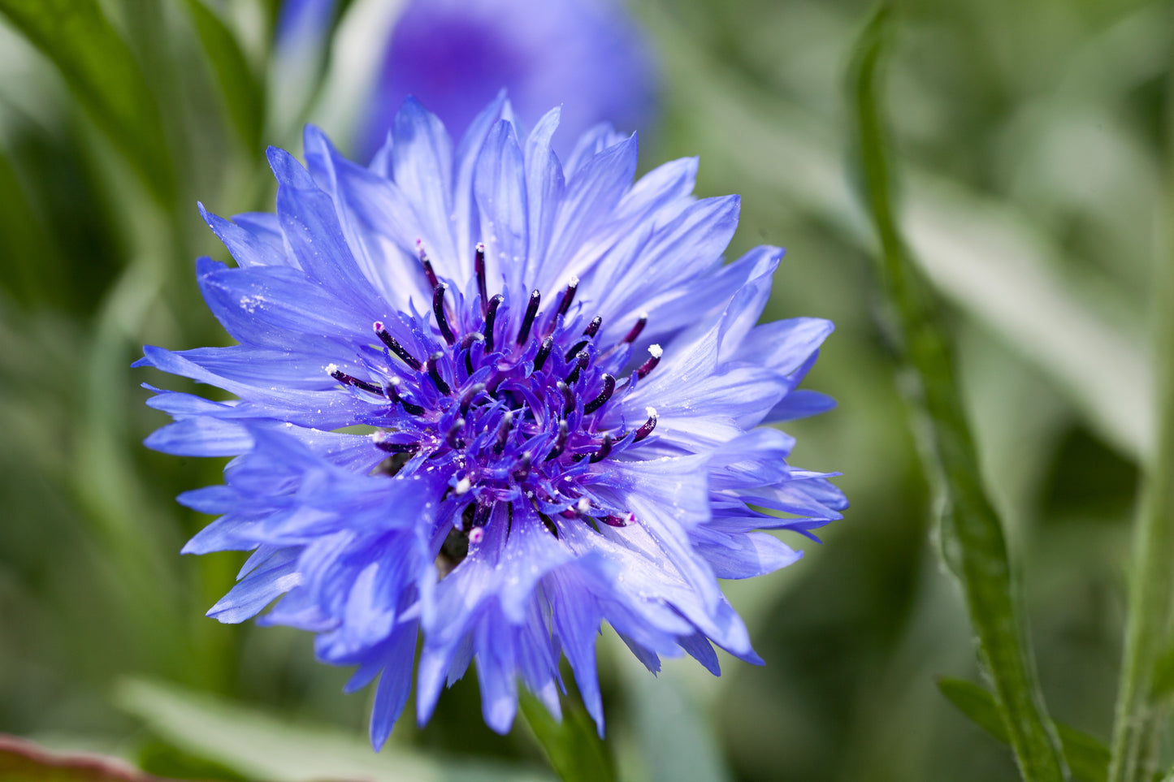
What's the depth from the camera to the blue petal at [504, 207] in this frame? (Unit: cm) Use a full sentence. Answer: The z-distance from the camera to the blue petal at [504, 207] is 9.1 centimeters.
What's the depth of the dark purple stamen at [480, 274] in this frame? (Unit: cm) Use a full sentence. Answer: The z-distance from the camera to the dark purple stamen at [480, 274] is 9.2 centimeters.
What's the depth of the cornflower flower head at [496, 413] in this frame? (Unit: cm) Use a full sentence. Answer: The z-distance from the camera to the cornflower flower head at [496, 413] is 8.9 centimeters.
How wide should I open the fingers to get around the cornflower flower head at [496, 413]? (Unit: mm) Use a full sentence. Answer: A grasp on the cornflower flower head at [496, 413] requires a jaw opening of about 42 millimeters.
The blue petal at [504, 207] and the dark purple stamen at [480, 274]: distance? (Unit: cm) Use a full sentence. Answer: In the real scene, the blue petal at [504, 207] and the dark purple stamen at [480, 274] are separated by 0.5 centimeters, point to point.
